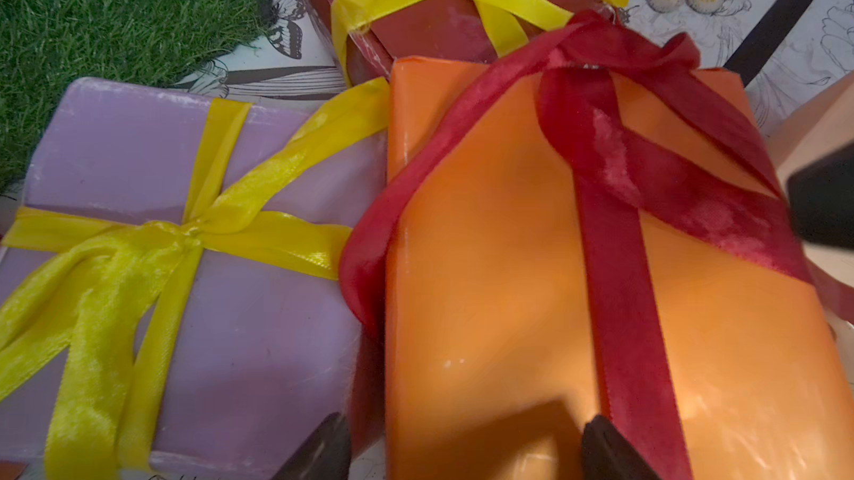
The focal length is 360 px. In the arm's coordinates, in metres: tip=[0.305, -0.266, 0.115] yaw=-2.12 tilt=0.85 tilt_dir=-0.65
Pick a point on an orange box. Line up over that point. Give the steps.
Orange box: pixel (493, 400)
Where the gripper would land: (467, 434)
Error right in the picture: about 0.006 m
Error up in the picture: about 0.008 m
Picture right, in the arm's axes = (cos(yaw), sin(yaw)) = (cos(-2.12), sin(-2.12)) = (-0.522, -0.853)
Picture up, in the arm's axes = (-sin(yaw), cos(yaw)) = (0.853, -0.522)
Move = error right * picture right + error up * picture up = 0.006 * (-0.522, -0.853) + 0.008 * (0.853, -0.522) = (0.004, -0.009) m
Goal = tip + move = (0.305, -0.266) + (0.004, -0.009) = (0.309, -0.275) m
Distance to move = sqrt(0.004^2 + (-0.009)^2) = 0.010 m
Already lined up (within 0.02 m)? 0.010 < 0.02, so yes
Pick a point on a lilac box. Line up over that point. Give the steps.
Lilac box: pixel (270, 329)
Where the gripper would land: (467, 434)
Error right in the picture: about -0.065 m
Error up in the picture: about 0.028 m
Picture right, in the arm's axes = (cos(yaw), sin(yaw)) = (cos(-2.12), sin(-2.12)) = (-0.522, -0.853)
Picture up, in the arm's axes = (-sin(yaw), cos(yaw)) = (0.853, -0.522)
Move = error right * picture right + error up * picture up = -0.065 * (-0.522, -0.853) + 0.028 * (0.853, -0.522) = (0.058, 0.041) m
Goal = tip + move = (0.305, -0.266) + (0.058, 0.041) = (0.363, -0.225) m
Distance to move = sqrt(0.058^2 + 0.041^2) = 0.071 m
Already lined up (within 0.02 m)? 0.071 >= 0.02, so no
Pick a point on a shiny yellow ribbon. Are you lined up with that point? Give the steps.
Shiny yellow ribbon: pixel (79, 304)
Where the gripper would land: (467, 434)
Error right in the picture: about -0.119 m
Error up in the picture: about 0.034 m
Picture right, in the arm's axes = (cos(yaw), sin(yaw)) = (cos(-2.12), sin(-2.12)) = (-0.522, -0.853)
Picture up, in the arm's axes = (-sin(yaw), cos(yaw)) = (0.853, -0.522)
Move = error right * picture right + error up * picture up = -0.119 * (-0.522, -0.853) + 0.034 * (0.853, -0.522) = (0.091, 0.084) m
Goal = tip + move = (0.305, -0.266) + (0.091, 0.084) = (0.396, -0.182) m
Distance to move = sqrt(0.091^2 + 0.084^2) = 0.124 m
Lined up (within 0.02 m)? 0.124 >= 0.02, so no
